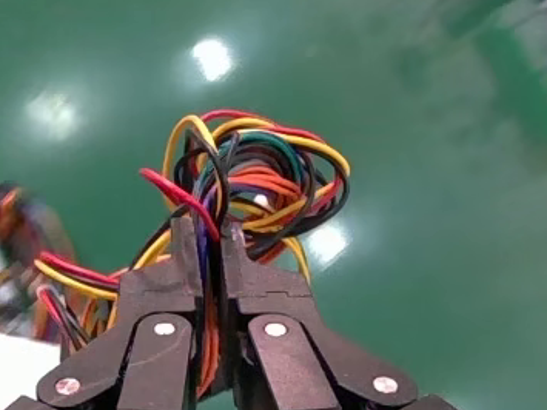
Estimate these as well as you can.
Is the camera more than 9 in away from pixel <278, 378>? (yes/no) no
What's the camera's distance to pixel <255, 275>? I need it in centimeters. 13.8 cm
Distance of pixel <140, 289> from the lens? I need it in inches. 5.2 in
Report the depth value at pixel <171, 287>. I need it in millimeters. 132 mm
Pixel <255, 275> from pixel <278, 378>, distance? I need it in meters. 0.038 m
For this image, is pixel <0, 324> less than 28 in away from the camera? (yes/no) yes
